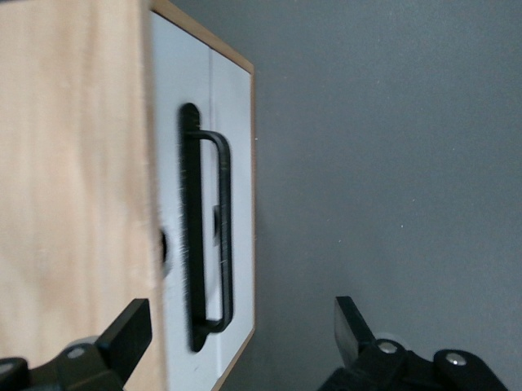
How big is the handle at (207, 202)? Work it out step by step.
Physical span: about 16.8 cm
Opposite edges: (205, 131), (211, 332)
Span in pixels = sqrt((211 - 205)^2 + (332 - 131)^2) = 201 px
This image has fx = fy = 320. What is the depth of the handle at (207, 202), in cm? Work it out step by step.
Depth = focal length * physical span / span in pixels = 320 * 16.8 / 201 = 26.7 cm
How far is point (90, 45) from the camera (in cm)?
19.8
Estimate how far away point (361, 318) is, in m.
0.127
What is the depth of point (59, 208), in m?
0.227
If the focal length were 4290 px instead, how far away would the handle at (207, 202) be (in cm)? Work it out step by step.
Depth = focal length * physical span / span in pixels = 4290 * 16.8 / 201 = 358.6 cm
